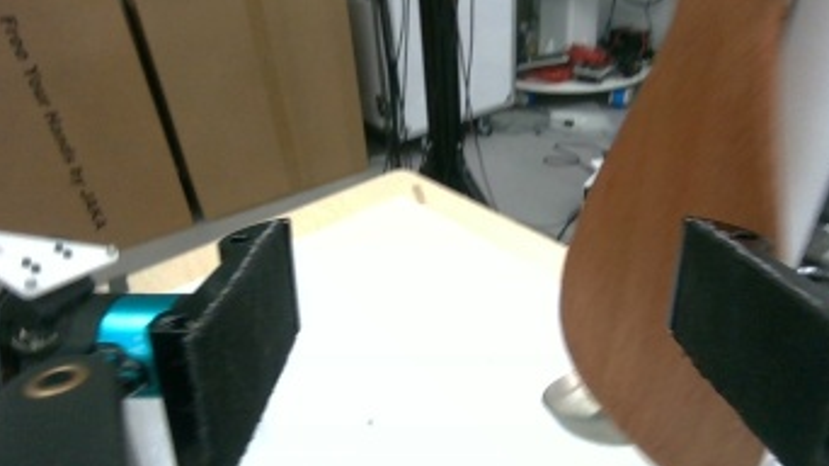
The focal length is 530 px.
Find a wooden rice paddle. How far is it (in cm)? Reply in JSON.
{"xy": [692, 158], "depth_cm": 12.6}
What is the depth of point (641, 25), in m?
3.250
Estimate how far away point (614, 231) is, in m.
0.153
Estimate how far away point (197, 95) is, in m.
1.891
